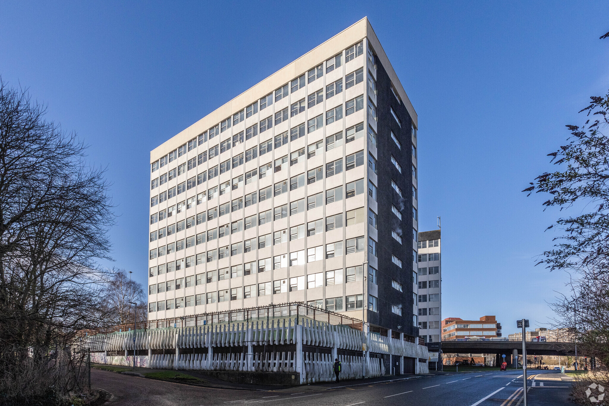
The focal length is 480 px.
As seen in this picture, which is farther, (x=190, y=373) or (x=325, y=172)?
(x=325, y=172)

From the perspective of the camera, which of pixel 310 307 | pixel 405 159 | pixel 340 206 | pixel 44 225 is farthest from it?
pixel 405 159

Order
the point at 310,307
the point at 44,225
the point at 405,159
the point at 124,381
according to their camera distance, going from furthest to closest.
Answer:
the point at 405,159
the point at 310,307
the point at 124,381
the point at 44,225

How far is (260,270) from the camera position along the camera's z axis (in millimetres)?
55812

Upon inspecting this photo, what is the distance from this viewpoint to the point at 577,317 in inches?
593

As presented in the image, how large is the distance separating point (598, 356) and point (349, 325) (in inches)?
901

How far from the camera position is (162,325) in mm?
40281

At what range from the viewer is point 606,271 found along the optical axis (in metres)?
11.0

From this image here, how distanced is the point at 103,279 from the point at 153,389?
6.73 metres

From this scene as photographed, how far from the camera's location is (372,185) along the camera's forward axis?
47.7 m

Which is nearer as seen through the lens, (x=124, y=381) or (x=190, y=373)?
(x=124, y=381)

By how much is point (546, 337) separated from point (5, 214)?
63.6ft

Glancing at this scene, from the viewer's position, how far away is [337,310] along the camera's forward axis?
45906 mm

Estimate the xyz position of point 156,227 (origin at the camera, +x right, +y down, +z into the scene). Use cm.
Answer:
(-2379, 396, 7731)

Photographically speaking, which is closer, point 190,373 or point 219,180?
point 190,373

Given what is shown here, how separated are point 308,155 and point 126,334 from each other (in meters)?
25.1

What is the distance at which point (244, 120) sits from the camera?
61750mm

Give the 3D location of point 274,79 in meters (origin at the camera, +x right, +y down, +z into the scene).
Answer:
(-3.56, -14.89, 58.00)

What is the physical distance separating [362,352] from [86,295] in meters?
24.8

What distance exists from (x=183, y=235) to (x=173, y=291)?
27.8 feet

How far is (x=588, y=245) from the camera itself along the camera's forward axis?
34.6 feet

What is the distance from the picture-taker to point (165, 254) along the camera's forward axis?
74.0 m

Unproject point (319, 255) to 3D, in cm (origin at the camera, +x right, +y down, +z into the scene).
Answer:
(152, 534, 4888)
